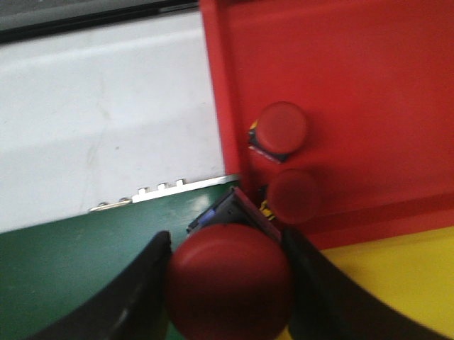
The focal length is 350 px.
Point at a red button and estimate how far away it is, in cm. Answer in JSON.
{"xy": [281, 130], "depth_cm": 24.4}
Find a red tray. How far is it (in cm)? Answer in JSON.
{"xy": [366, 65], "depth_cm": 32.4}
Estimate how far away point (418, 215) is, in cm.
28.2
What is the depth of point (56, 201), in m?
0.322
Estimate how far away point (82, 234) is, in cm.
25.0
